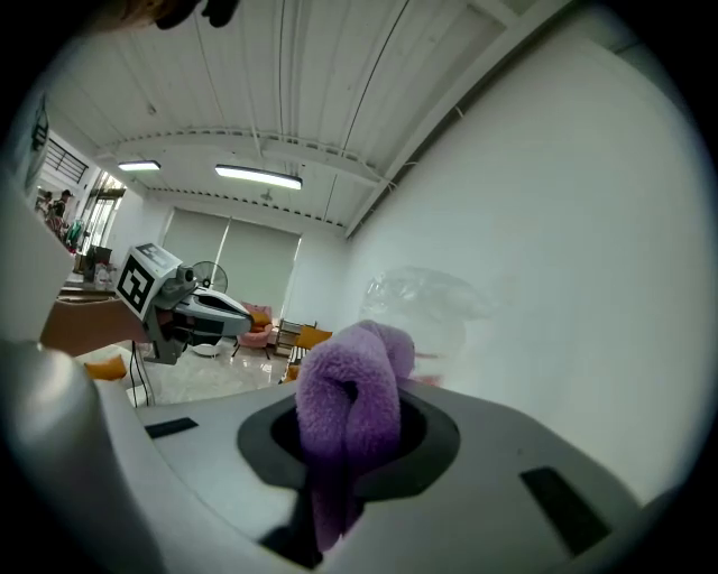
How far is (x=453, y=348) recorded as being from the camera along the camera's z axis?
0.32 metres

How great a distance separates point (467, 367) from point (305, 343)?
2541 mm

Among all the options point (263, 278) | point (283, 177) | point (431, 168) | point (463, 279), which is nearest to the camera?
point (463, 279)

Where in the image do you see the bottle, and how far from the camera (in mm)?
(424, 299), 328 mm

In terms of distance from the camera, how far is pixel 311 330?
107.57 inches

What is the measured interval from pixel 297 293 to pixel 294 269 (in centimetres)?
49.4

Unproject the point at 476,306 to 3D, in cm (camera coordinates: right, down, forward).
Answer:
(24.3, 3.9, 30.6)

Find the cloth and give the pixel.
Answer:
[350, 409]

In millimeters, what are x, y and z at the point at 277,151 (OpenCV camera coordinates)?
(-897, -1518, 1479)

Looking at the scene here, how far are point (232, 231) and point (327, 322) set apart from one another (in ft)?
9.50

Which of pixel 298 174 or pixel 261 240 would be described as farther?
pixel 261 240

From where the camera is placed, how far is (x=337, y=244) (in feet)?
11.81

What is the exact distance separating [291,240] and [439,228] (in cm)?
327.4

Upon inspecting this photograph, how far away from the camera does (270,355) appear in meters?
2.72

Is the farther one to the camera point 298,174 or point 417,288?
point 298,174

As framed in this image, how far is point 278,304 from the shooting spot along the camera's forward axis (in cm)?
332.3

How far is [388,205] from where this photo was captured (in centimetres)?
192.9

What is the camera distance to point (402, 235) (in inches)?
56.57

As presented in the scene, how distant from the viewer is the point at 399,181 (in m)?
1.74
